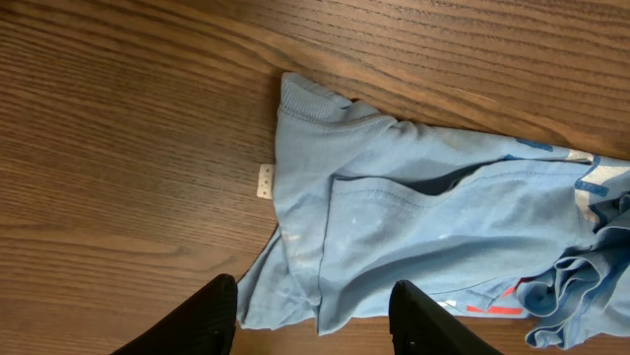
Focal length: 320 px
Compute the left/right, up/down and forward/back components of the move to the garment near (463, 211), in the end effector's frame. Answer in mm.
104 millimetres to the right / 47 millimetres down / 120 millimetres forward
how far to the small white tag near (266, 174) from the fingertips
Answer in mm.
128 millimetres
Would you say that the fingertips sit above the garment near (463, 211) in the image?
no
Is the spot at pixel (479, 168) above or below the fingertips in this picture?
above
